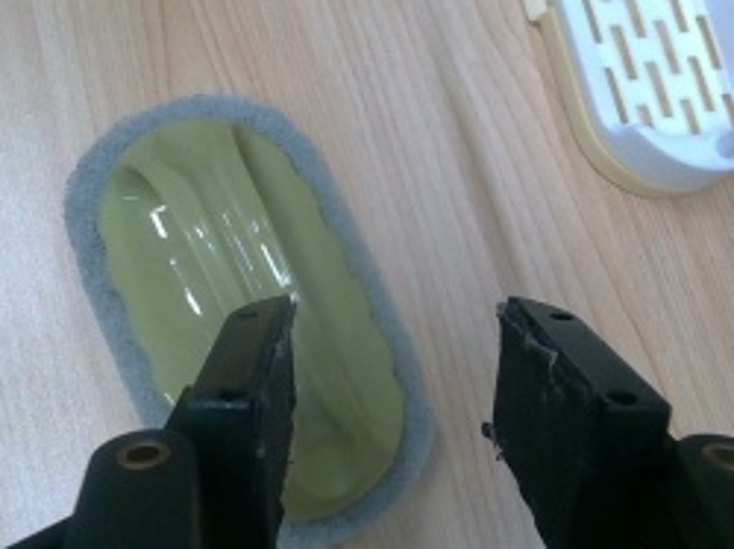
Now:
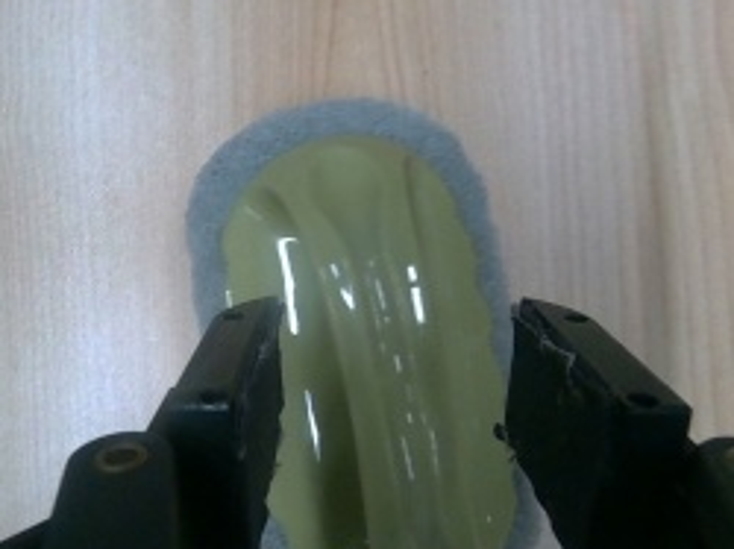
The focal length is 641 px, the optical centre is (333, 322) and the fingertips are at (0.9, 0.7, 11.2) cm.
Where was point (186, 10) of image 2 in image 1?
[40, 66]
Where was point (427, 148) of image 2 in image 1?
[257, 123]
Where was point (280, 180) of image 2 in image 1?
[138, 160]
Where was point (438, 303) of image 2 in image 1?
[296, 245]
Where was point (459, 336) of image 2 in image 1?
[321, 270]
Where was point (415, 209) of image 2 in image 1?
[253, 168]
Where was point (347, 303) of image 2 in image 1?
[215, 259]
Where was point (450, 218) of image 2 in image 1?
[290, 174]
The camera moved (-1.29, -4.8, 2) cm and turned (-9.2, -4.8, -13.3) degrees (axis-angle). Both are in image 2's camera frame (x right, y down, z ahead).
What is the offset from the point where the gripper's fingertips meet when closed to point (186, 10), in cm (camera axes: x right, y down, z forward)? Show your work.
Match in image 1: (40, 66)
Lens distortion: small
With the camera's turn undone = (40, 66) rotated by (9.2, 4.8, 13.3) degrees = (161, -112)
Disparity in y = -112 − 10 = -122 px
Pixels from centre = -112 − 322 = -434 px
Depth = (focal length × move down − pixels from centre × move ahead) / disparity = (641 × (-4.8) − (-434) × 2) / (-122) = (-3076.8 − (-868)) / (-122) = -2208.8 / (-122) = 18.1 cm
Right of the camera = (x − centre x) × depth / focal length = (186 − 333) × 18.1 / 641 = -4.2 cm
Down from the camera = (y − centre y) × depth / focal length = (10 − 322) × 18.1 / 641 = -8.8 cm
Offset = (right, down, depth) − fingertips = (-4.2, -8.8, 18.1) − (0.9, 0.7, 11.2) = (-5.1, -9.5, 6.9) cm
Between the fingers? no
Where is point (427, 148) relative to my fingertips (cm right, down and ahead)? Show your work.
Match in image 1: (257, 123)
Lens distortion: small
With the camera's turn undone = (257, 123) rotated by (9.2, 4.8, 13.3) degrees = (371, -2)
Disparity in y = -2 − 148 = -150 px
Pixels from centre = -2 − 322 = -324 px
Depth = (focal length × move down − pixels from centre × move ahead) / disparity = (641 × (-4.8) − (-324) × 2) / (-150) = (-3076.8 − (-648)) / (-150) = -2428.8 / (-150) = 16.2 cm
Right of the camera = (x − centre x) × depth / focal length = (427 − 333) × 16.2 / 641 = 2.4 cm
Down from the camera = (y − centre y) × depth / focal length = (148 − 322) × 16.2 / 641 = -4.4 cm
Offset = (right, down, depth) − fingertips = (2.4, -4.4, 16.2) − (0.9, 0.7, 11.2) = (1.5, -5.1, 5.0) cm
Between the fingers? no
